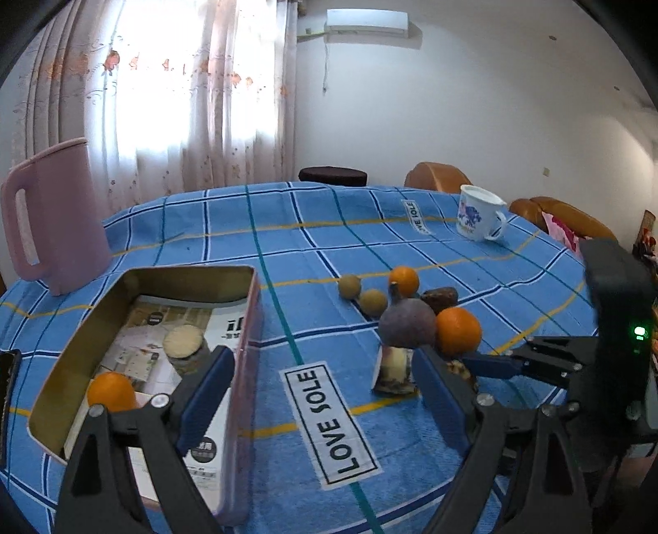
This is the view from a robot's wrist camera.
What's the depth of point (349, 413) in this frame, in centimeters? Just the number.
15.1
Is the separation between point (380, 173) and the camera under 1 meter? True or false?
False
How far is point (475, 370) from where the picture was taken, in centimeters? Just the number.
16.1
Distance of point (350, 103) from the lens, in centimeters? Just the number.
203.2
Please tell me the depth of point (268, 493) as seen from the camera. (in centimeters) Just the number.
10.1
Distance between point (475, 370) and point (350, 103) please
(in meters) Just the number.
2.623
